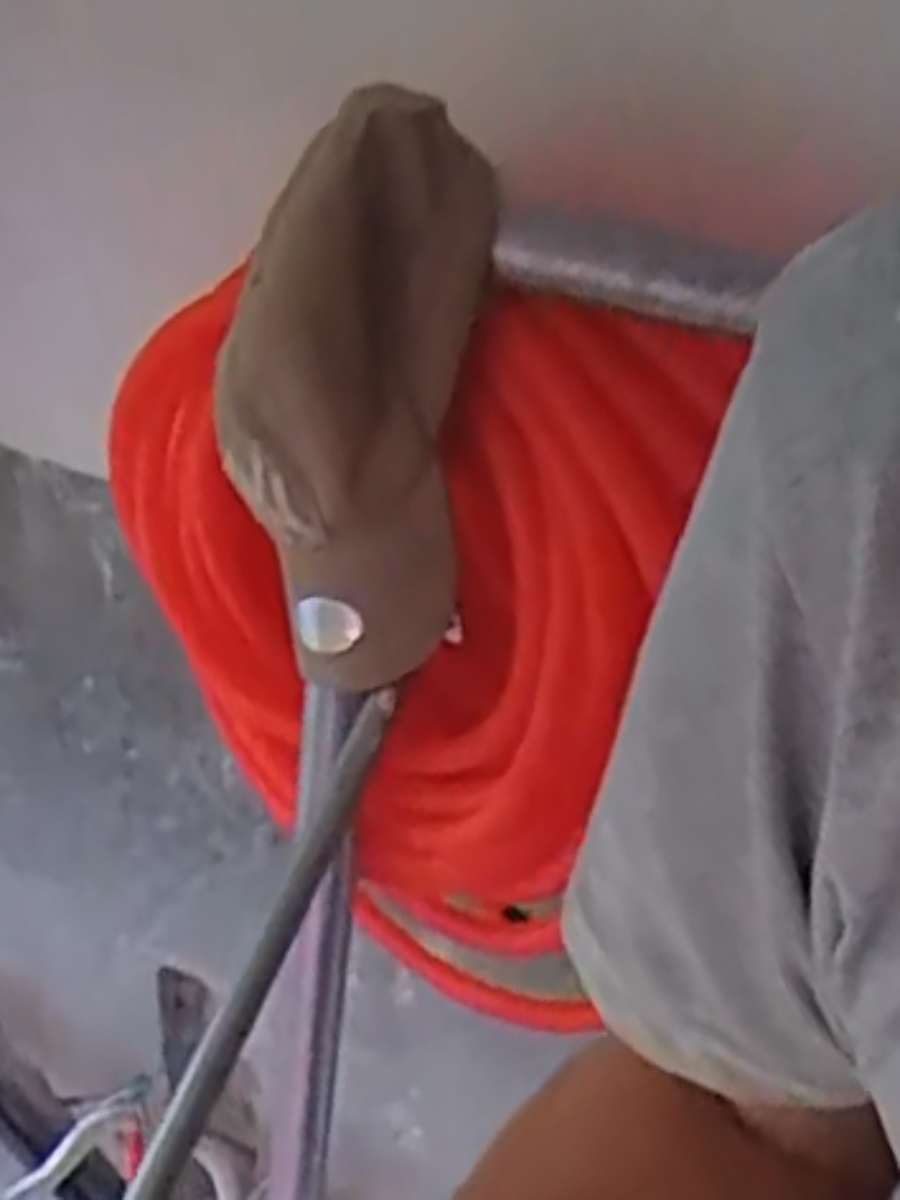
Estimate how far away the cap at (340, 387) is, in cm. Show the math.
Edges: (379, 85), (317, 681)
Physical span ≈ 29.9 cm
Span in pixels = √((379 - 317)² + (681 - 85)²) = 599 px
Focal length ≈ 1420 px
Depth = focal length · physical span / span in pixels = 1420 · 29.9 / 599 = 70.9 cm
